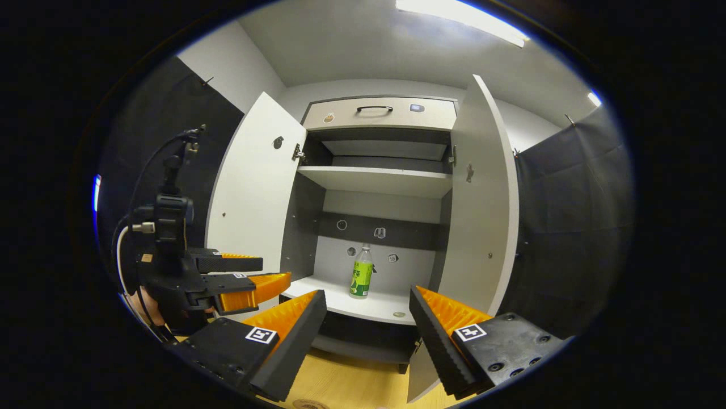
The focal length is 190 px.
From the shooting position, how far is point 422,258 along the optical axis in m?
0.64

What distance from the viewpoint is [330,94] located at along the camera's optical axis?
1648 mm

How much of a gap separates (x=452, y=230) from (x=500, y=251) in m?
0.22

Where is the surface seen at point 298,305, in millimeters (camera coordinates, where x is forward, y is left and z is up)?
(110, 48, -80)

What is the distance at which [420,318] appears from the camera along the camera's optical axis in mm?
104

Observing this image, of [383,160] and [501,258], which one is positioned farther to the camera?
[383,160]

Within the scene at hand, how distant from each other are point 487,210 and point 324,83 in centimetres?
240.8

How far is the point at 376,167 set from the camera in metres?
0.77

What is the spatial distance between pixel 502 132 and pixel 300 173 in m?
0.57

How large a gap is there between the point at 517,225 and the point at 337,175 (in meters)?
0.51

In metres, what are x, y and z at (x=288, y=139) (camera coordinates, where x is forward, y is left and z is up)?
(0.472, 0.223, 0.235)

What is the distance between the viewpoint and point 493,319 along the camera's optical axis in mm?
61

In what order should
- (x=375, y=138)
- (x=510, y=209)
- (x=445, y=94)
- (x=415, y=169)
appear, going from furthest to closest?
(x=445, y=94), (x=415, y=169), (x=375, y=138), (x=510, y=209)

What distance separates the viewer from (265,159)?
0.40 m

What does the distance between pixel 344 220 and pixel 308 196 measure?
181 millimetres

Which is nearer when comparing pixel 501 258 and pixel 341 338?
pixel 501 258

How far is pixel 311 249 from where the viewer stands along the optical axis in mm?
693

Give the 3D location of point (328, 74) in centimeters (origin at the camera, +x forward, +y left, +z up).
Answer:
(158.5, 42.7, 185.1)

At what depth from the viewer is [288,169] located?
0.50m

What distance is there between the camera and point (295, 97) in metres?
1.73

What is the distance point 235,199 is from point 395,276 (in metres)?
0.60

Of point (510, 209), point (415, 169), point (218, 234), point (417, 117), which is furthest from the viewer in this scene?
point (415, 169)

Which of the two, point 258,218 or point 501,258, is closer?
point 501,258
